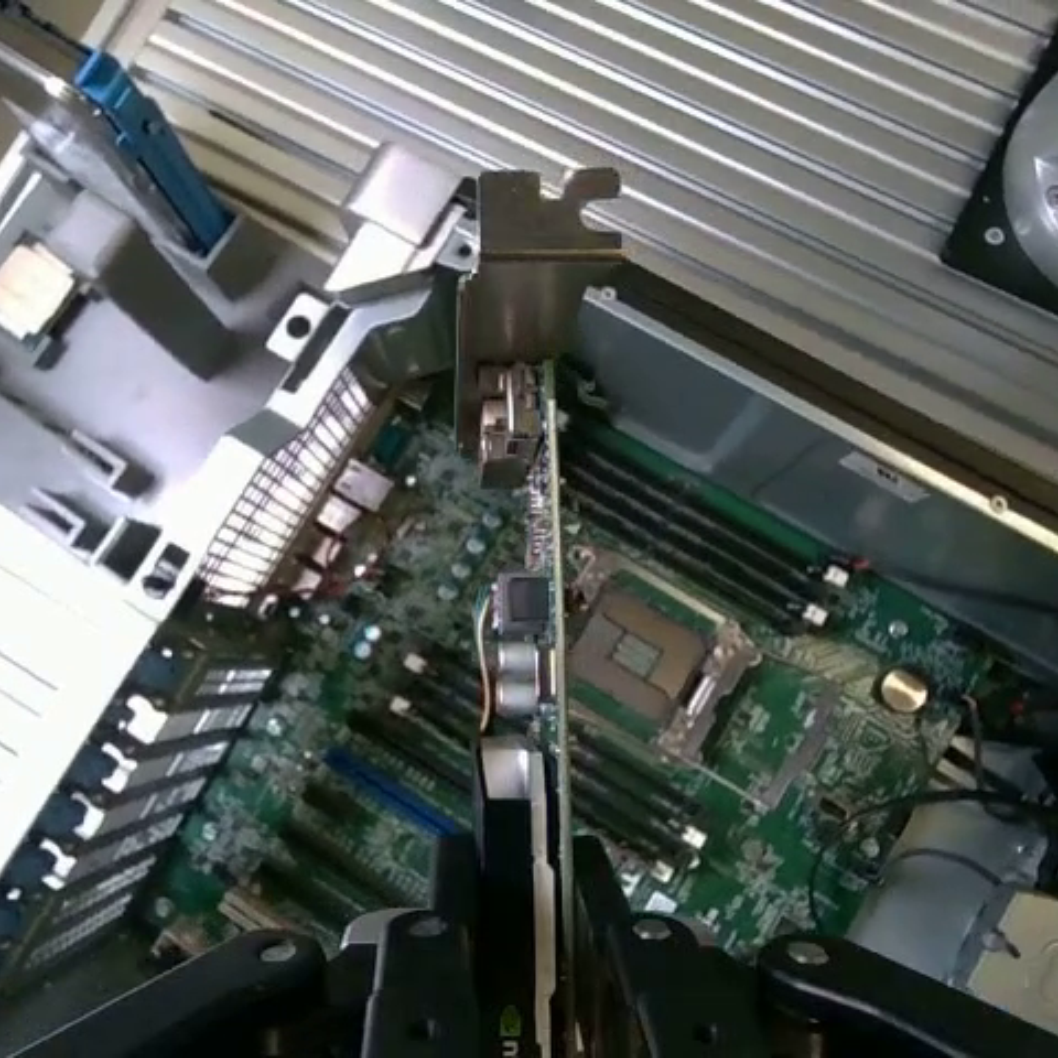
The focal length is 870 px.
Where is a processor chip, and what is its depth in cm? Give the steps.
Position in the image: (638, 655)
Endpoints: (586, 627), (689, 684)
Span in the image = √((689 - 586)² + (684 - 627)²) = 118 px
Real span ≈ 5.4 cm
Depth = focal length · real span / span in the image = 870 · 5.4 / 118 = 39.8 cm
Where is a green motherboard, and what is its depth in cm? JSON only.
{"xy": [318, 825], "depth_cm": 41.4}
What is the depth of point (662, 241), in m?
0.462
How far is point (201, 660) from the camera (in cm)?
31.9
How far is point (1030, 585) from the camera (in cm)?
31.0
